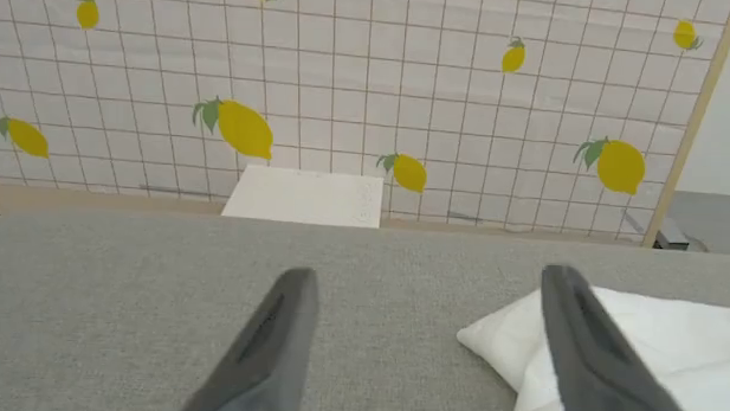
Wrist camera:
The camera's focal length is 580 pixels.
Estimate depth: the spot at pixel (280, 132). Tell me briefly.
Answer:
36.2 in from the camera.
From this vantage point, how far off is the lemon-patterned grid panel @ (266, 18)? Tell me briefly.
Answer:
32.7 in from the camera.
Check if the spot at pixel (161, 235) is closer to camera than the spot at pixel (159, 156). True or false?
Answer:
true
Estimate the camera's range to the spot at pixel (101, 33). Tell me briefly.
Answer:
Its depth is about 33.8 in.
